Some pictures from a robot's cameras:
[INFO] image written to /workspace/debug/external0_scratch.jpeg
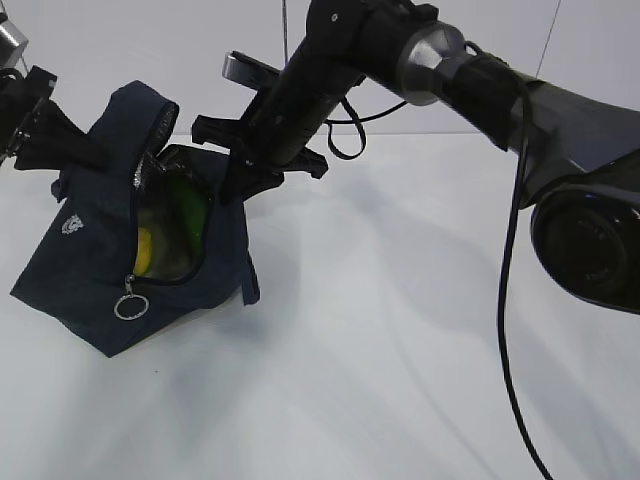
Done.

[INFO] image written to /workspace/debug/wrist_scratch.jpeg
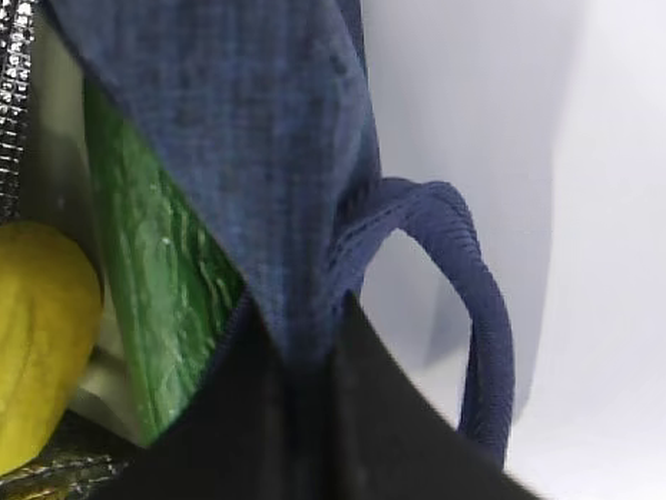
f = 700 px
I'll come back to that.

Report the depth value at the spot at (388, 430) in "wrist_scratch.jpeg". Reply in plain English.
It's roughly 0.080m from the lens.

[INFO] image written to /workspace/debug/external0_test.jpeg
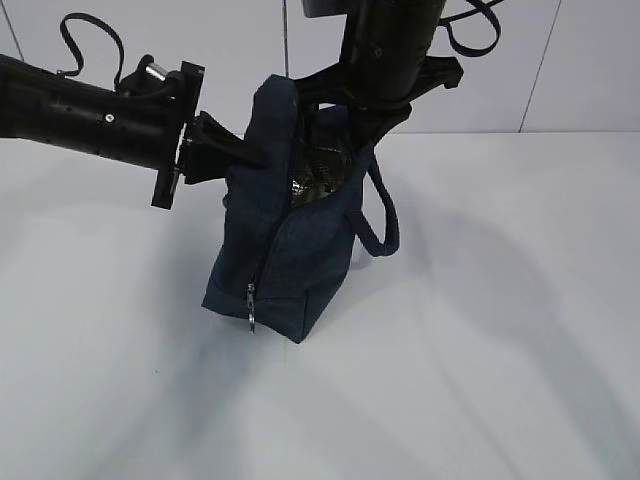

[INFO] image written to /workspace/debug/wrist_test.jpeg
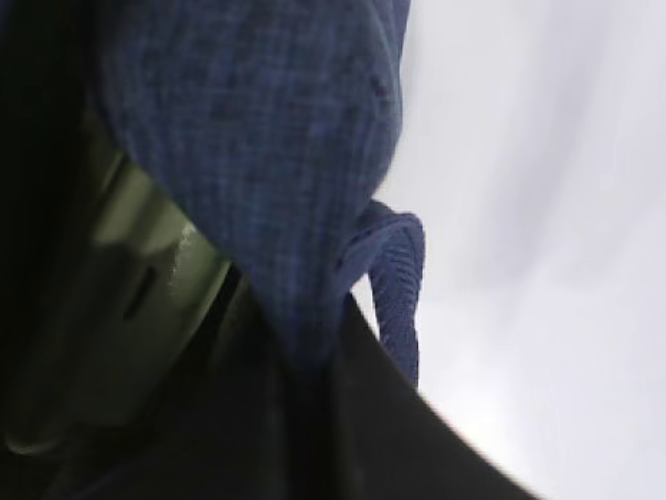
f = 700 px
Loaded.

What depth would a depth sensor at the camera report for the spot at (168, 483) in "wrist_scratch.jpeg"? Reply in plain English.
0.070m, roughly.

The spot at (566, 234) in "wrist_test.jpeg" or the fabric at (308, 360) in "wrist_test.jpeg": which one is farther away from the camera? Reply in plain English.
The spot at (566, 234) in "wrist_test.jpeg" is more distant.

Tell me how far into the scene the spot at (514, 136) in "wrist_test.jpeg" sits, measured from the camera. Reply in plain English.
0.302m or so.

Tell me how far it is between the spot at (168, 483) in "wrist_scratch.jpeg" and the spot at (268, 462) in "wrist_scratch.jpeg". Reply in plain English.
Approximately 0.010m.

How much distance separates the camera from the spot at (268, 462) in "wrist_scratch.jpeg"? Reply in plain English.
I'd say 0.075m.

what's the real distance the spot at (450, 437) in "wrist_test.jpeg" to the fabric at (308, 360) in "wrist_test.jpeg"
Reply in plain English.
Looks like 0.029m.

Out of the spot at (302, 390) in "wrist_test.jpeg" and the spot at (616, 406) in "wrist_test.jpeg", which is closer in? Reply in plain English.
The closer one is the spot at (302, 390) in "wrist_test.jpeg".

